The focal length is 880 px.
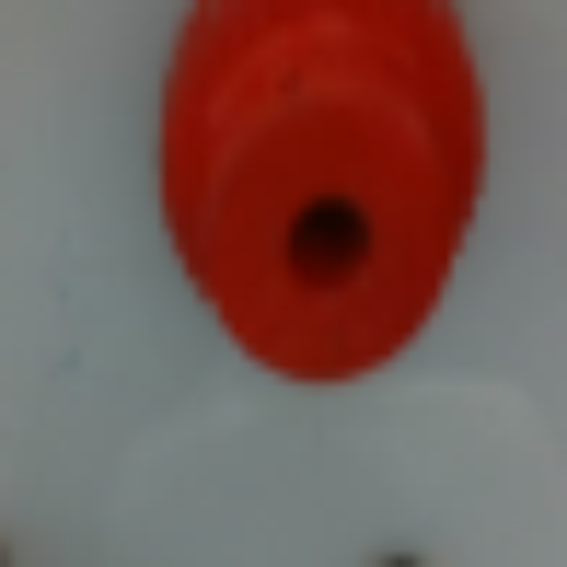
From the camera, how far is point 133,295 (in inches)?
11.67

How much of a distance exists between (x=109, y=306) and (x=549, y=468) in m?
0.178

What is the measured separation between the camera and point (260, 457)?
32.1 centimetres

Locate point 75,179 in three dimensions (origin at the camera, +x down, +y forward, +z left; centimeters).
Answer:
(-3.4, 28.0, 6.8)

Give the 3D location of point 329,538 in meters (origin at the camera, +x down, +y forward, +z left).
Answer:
(0.099, 0.335, -0.018)

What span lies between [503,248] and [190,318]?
110 mm

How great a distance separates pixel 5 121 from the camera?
0.272 meters

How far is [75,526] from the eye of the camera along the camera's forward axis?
335 mm

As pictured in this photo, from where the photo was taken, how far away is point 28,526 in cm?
33.5

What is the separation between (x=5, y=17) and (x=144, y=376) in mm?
133

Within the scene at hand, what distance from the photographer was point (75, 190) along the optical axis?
282 mm

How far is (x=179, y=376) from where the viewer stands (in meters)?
0.309

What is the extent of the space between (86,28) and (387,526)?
0.703 feet

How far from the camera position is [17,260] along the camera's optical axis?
0.957ft

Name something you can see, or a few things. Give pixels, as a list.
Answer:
- red gear [318, 179]
